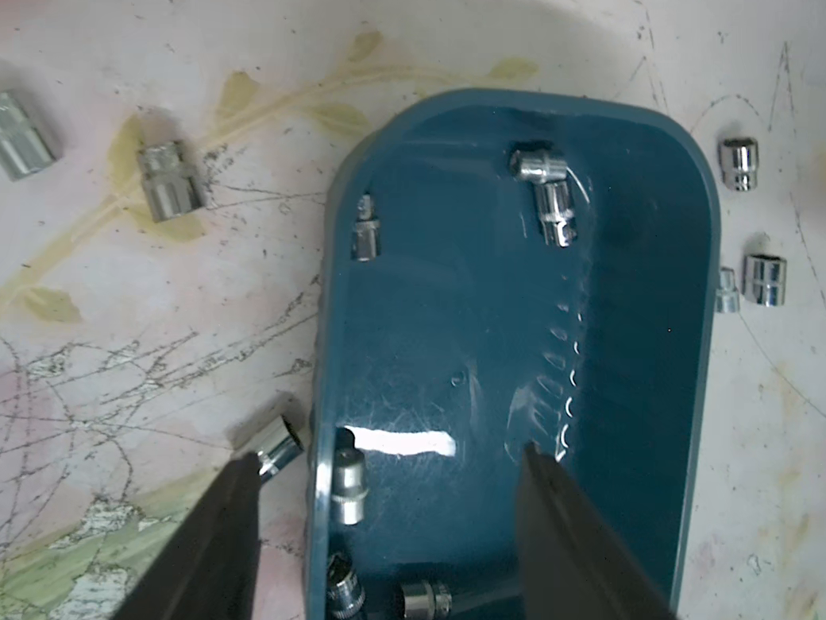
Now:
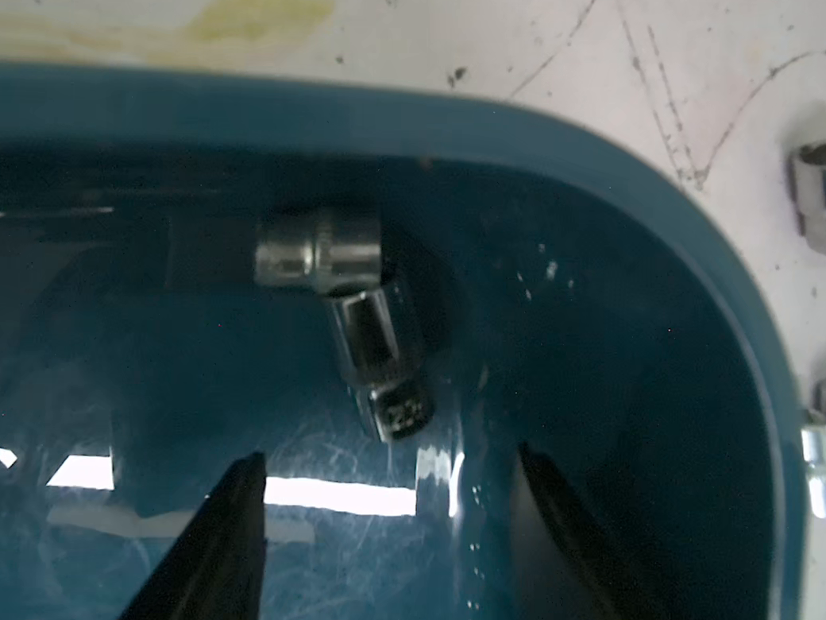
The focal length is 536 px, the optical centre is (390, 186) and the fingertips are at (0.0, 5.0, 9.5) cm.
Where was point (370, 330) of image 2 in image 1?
[562, 197]
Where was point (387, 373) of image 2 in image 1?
[568, 214]
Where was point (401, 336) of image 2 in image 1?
[571, 202]
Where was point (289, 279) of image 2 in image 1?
[533, 173]
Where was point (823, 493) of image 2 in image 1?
[728, 301]
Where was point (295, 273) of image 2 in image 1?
[536, 171]
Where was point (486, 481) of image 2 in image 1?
[591, 277]
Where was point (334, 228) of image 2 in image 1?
[549, 153]
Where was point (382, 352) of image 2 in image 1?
[566, 206]
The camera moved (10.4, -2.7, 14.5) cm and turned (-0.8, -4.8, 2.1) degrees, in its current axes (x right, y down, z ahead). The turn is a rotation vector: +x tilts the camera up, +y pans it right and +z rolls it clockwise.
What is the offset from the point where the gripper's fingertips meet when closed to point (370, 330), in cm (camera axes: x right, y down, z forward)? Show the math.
Match in image 1: (562, 197)
Lens distortion: small
With the camera's turn undone = (562, 197) rotated by (0.8, 4.8, -2.1) degrees = (613, 182)
Shift in x = 613 - 370 = 243 px
Pixels from centre = 613 - 390 = 223 px
Depth = (focal length × move right - pixels from centre × move ahead) / shift = (536 × 10.4 - 223 × 14.5) / 243 = (5574.4 - 3233.5) / 243 = 2340.9 / 243 = 9.6 cm
Right of the camera ≈ -0.4 cm
Down from the camera ≈ 2.4 cm
From the fingertips = (right, down, depth) - fingertips = (-0.4, 2.4, 9.6) - (0.0, 5.0, 9.5) = (-0.4, -2.6, 0.1) cm
Would the fingertips close on that exact spot? no
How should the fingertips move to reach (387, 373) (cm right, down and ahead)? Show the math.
Match in image 1: (568, 214)
Lens distortion: small
With the camera's turn undone = (568, 214) rotated by (0.8, 4.8, -2.1) degrees = (620, 200)
Shift in x = 620 - 387 = 233 px
Pixels from centre = 620 - 390 = 230 px
Depth = (focal length × move right - pixels from centre × move ahead) / shift = (536 × 10.4 - 230 × 14.5) / 233 = (5574.4 - 3335) / 233 = 2239.4 / 233 = 9.6 cm
Right of the camera ≈ 0.0 cm
Down from the camera ≈ 3.1 cm
From the fingertips = (right, down, depth) - fingertips = (0.0, 3.1, 9.6) - (0.0, 5.0, 9.5) = (0.0, -1.9, 0.1) cm
Would the fingertips close on that exact spot? maybe
